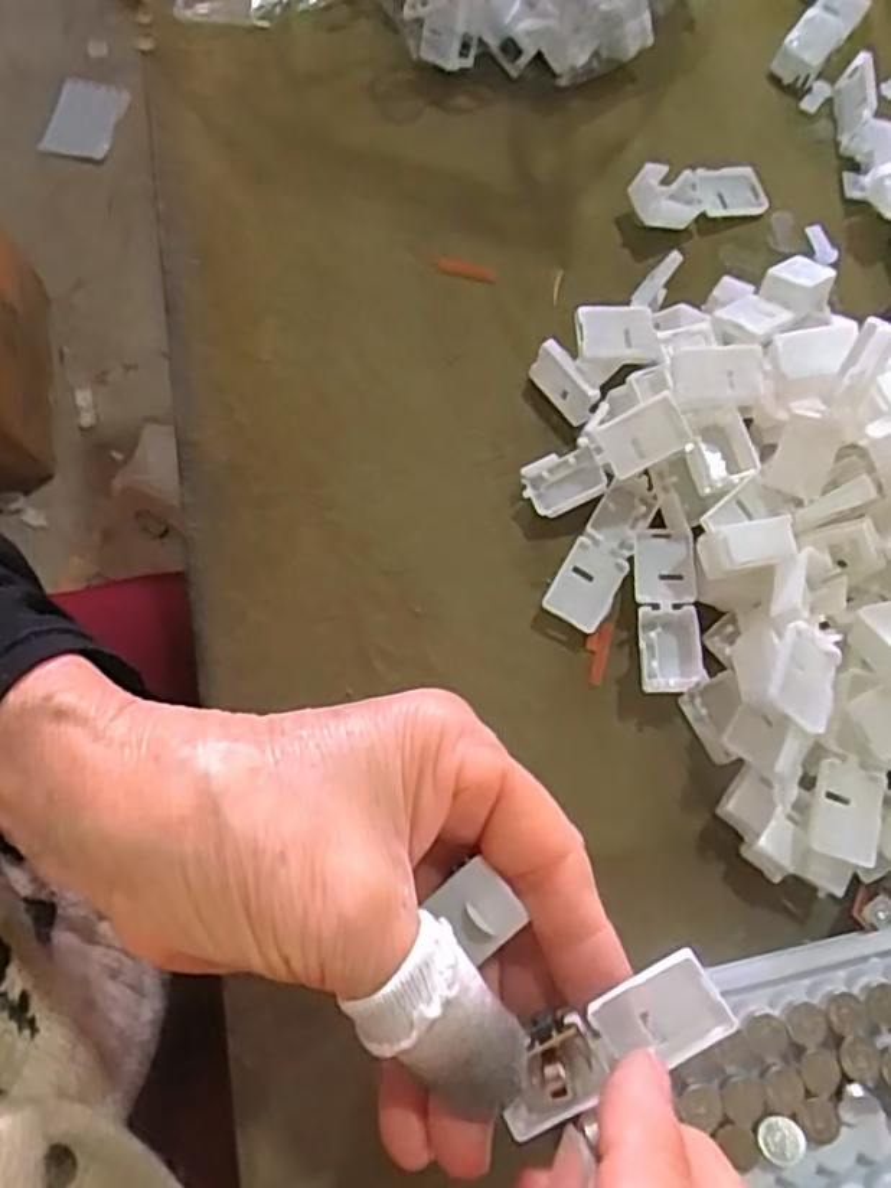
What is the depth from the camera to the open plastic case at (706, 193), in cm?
33.1
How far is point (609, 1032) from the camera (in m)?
0.181
